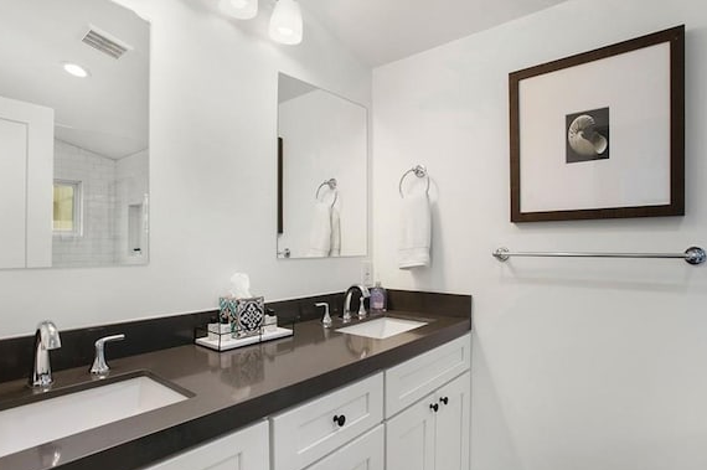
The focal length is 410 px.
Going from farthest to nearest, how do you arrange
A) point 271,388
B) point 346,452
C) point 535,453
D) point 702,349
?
point 535,453, point 702,349, point 346,452, point 271,388

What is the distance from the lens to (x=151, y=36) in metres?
1.26

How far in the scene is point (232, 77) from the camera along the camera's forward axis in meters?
1.50

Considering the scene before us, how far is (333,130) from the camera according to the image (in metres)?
1.96

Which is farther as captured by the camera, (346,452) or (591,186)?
(591,186)

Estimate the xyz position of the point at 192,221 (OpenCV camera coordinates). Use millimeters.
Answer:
(-544, -46, 1366)

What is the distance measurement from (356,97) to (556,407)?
164cm

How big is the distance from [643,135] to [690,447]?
104 cm

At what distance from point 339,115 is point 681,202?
4.51 ft

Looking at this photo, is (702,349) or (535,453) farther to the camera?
(535,453)

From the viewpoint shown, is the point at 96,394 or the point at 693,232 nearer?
the point at 96,394

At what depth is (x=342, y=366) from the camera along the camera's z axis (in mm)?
1102

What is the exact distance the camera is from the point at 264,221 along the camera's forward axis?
162cm

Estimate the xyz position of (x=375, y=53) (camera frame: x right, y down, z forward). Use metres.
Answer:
(0.11, -0.90, 2.04)

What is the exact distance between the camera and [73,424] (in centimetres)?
94

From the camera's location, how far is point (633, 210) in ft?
4.74

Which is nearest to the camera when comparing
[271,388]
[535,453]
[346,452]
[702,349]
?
[271,388]

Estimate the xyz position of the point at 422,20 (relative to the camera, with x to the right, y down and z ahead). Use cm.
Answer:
(30, -94, 180)

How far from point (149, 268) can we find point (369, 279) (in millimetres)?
1145

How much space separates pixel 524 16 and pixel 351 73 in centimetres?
79

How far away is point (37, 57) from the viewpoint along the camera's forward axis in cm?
104

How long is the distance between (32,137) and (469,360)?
1747 mm

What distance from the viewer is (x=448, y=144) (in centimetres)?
190
